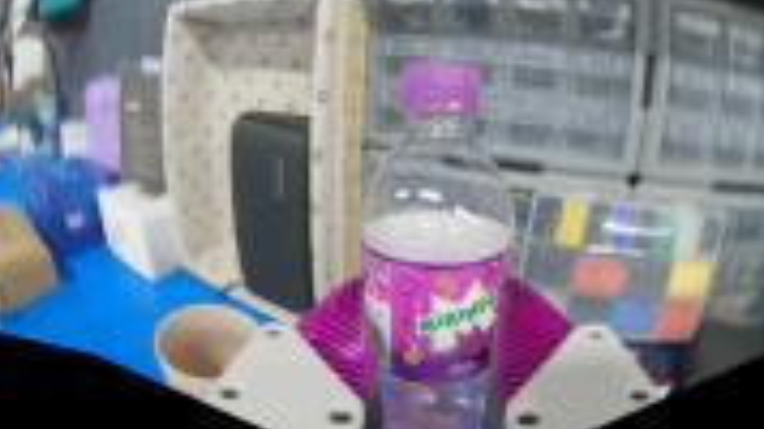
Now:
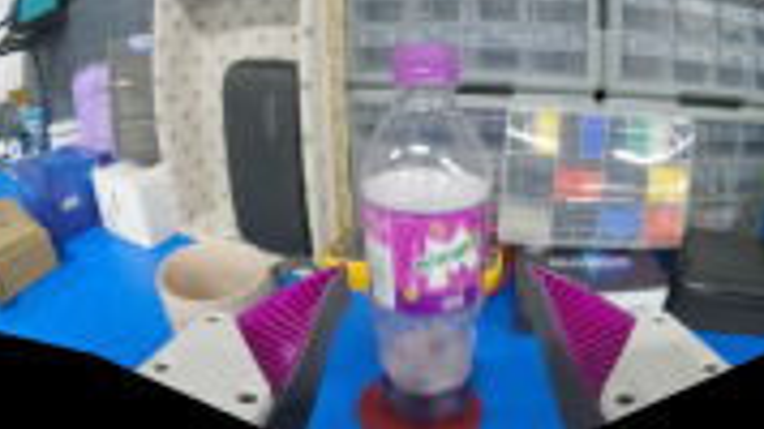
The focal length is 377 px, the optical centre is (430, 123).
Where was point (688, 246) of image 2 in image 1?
[699, 340]
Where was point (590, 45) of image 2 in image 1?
[629, 126]
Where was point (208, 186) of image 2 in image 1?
[215, 222]
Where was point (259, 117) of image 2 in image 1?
[268, 176]
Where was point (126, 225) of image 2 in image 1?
[130, 252]
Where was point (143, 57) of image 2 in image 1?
[154, 85]
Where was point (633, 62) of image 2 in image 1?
[672, 146]
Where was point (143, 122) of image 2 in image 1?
[152, 149]
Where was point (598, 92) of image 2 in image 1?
[633, 177]
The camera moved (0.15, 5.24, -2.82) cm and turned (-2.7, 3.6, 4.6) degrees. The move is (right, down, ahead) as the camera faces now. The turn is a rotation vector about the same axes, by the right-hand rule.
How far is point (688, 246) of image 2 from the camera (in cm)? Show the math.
Same point in image 1: (699, 340)
Lens distortion: too large to triangulate
Depth by eye ≈ 27.9 cm
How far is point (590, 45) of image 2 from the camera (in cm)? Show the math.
Same point in image 1: (629, 126)
Lens distortion: too large to triangulate
Depth by eye ≈ 34.6 cm
